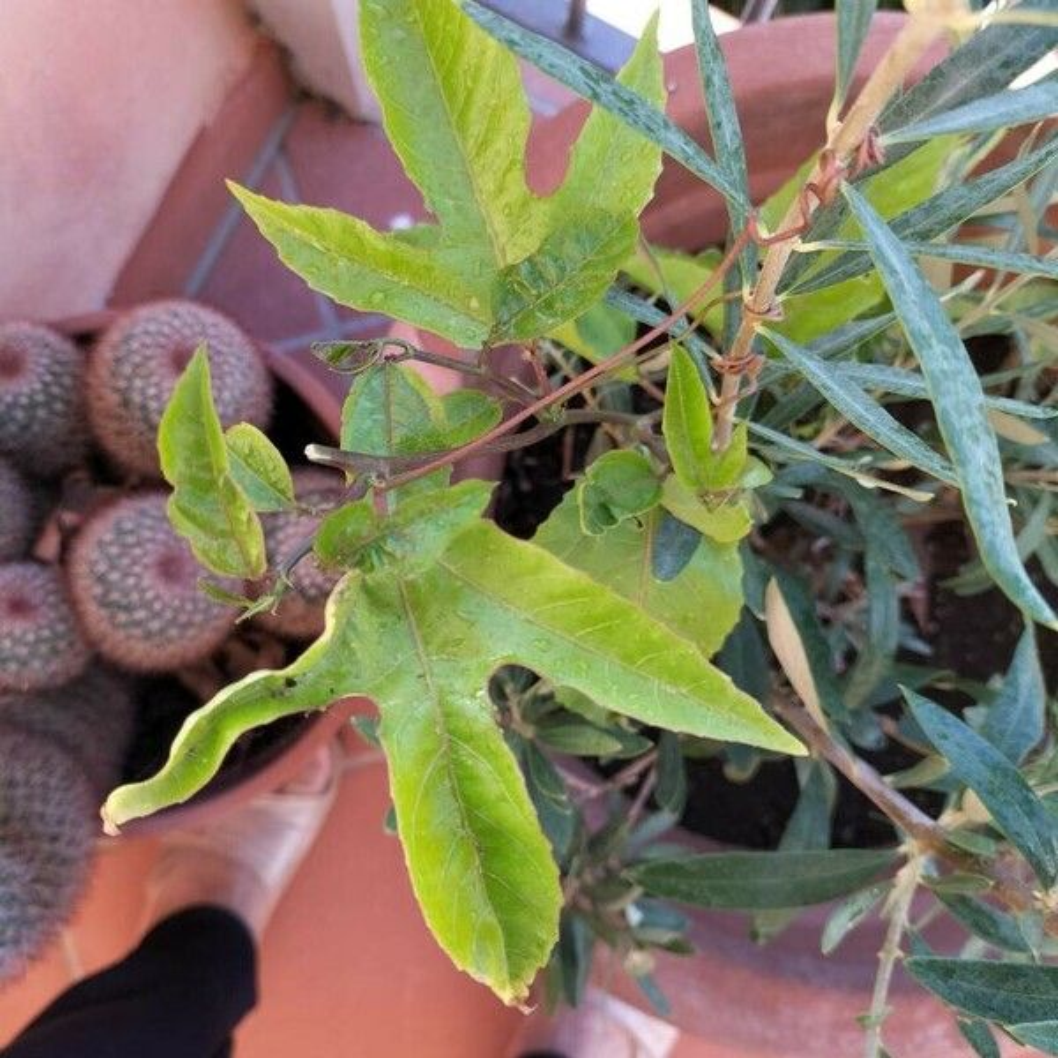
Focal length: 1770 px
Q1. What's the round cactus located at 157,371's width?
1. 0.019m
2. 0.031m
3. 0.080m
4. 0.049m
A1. 3. 0.080m

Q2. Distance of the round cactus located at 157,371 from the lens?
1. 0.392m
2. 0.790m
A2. 2. 0.790m

